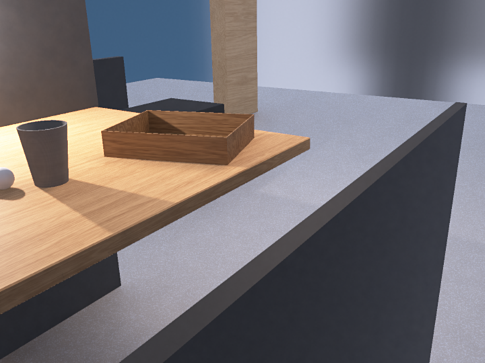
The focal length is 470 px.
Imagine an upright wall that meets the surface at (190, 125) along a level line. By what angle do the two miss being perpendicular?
90°

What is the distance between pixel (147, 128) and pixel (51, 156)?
38.7cm

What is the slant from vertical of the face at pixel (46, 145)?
7°

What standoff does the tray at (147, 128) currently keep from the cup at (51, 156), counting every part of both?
12.3cm

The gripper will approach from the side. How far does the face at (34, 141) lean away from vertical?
7°

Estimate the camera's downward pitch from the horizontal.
20°

